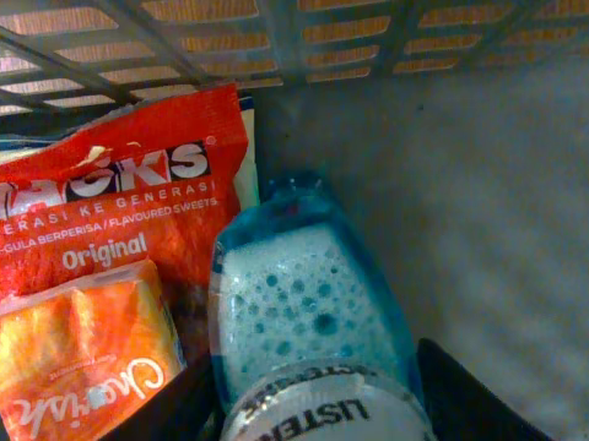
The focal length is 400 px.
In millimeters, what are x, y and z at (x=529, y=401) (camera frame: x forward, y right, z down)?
(187, 117, 90)

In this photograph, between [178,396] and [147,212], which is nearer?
[178,396]

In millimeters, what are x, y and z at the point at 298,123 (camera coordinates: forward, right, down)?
(173, 2, -42)

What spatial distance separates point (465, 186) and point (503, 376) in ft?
0.315

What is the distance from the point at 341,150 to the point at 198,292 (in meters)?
0.085

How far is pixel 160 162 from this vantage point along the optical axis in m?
0.142

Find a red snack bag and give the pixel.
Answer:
[80,208]

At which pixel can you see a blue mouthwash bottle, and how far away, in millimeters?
[295,294], 84 millimeters

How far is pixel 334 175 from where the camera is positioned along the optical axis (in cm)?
17.6

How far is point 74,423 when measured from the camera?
0.129 metres

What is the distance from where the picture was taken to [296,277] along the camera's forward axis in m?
0.085

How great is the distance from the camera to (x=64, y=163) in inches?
5.45

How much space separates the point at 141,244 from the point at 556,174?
180 mm

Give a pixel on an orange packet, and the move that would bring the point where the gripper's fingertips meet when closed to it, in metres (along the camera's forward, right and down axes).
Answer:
(74, 355), offset (0.034, -0.075, 0.008)

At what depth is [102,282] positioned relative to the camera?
13.1cm

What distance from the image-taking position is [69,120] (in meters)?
0.171

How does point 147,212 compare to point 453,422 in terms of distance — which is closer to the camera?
point 453,422

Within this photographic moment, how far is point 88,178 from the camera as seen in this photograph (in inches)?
5.56

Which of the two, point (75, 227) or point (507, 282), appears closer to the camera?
point (75, 227)

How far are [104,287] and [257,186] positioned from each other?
0.064 meters
